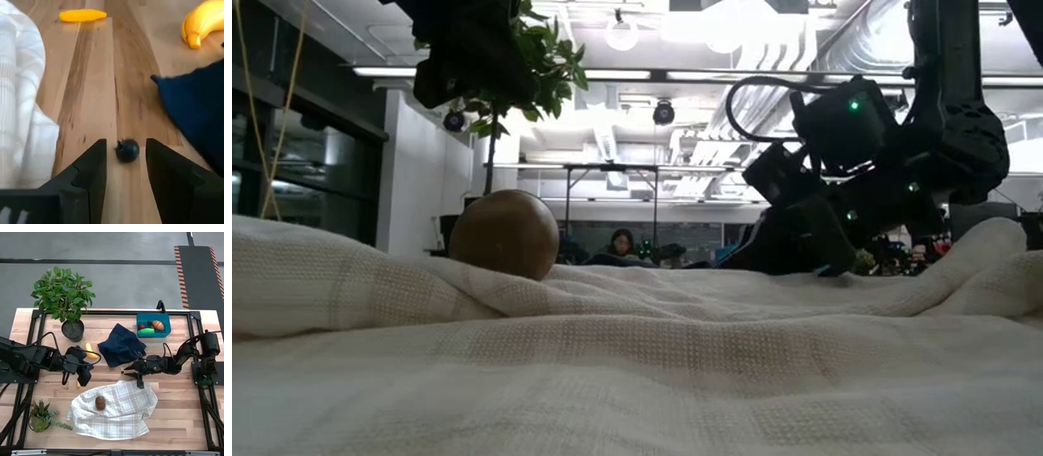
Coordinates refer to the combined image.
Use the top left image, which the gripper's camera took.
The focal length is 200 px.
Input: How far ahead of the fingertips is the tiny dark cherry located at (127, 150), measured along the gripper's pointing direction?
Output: Around 0.3 inches.
